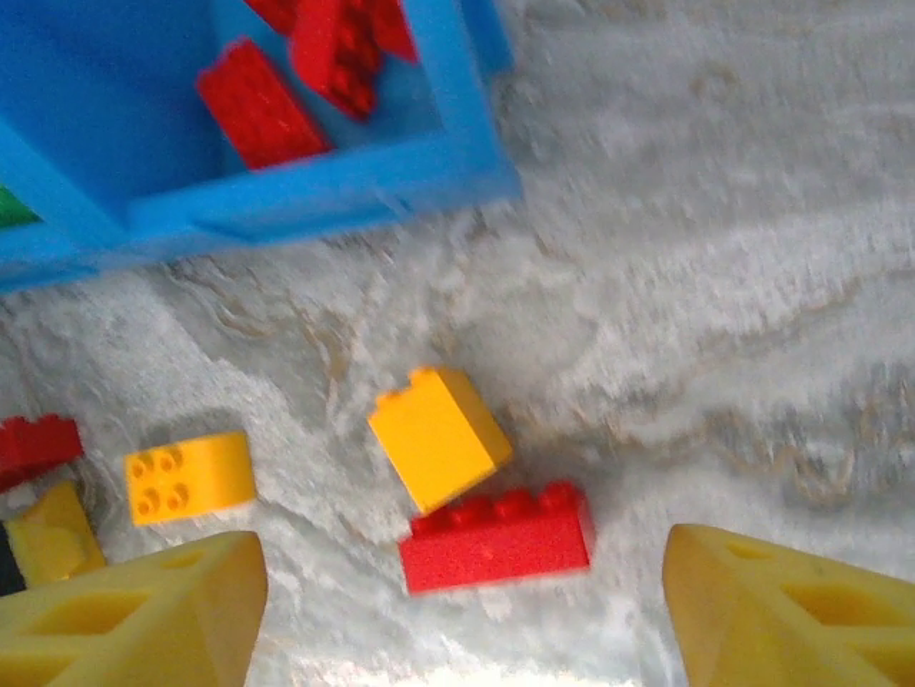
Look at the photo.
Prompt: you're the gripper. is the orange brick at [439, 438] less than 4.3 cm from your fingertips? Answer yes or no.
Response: No.

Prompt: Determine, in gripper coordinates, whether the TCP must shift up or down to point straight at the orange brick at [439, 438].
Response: Down.

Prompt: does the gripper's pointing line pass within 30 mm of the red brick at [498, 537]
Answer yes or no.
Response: No.

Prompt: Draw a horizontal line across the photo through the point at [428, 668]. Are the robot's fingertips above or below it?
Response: Above.

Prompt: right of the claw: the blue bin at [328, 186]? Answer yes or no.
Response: No.

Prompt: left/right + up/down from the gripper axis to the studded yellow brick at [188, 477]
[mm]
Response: 116 mm to the left / 80 mm down.

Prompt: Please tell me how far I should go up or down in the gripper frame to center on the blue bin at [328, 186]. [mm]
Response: 41 mm up.

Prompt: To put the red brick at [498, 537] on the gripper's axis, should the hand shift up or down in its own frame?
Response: Down.

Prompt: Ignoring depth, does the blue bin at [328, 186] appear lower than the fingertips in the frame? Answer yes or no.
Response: No.

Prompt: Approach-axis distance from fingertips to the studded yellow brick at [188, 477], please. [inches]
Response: 4.7 in.

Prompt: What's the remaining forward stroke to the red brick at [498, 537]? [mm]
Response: 69 mm.

